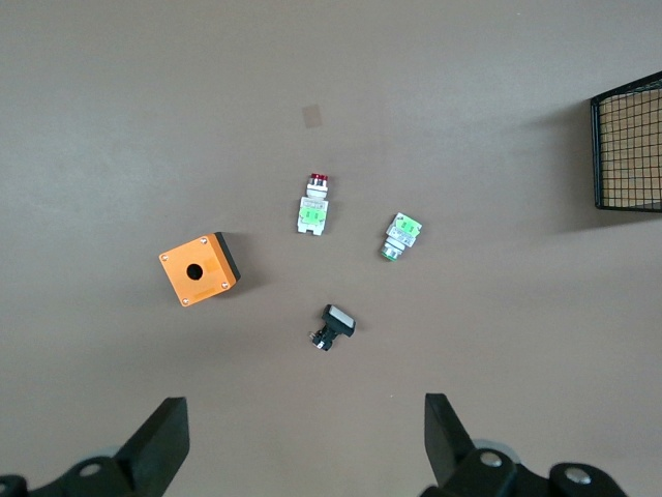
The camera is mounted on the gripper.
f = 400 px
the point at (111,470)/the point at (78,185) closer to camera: The point at (111,470)
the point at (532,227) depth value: 58 cm
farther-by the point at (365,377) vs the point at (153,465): 49 cm
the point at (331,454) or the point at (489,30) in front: The point at (489,30)
